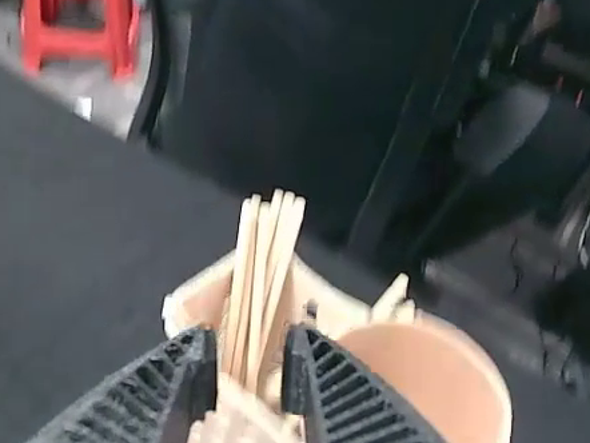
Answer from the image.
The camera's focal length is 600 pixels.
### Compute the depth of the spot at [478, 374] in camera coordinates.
Roughly 24.7cm from the viewpoint.

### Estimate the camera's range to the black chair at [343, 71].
It's roughly 65.4cm from the lens.

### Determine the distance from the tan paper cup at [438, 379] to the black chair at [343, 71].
roughly 45.3cm

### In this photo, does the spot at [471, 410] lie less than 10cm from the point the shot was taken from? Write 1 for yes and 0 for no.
0

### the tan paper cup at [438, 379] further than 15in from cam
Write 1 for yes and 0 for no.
0

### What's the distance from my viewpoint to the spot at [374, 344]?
I'd estimate 26.4cm.

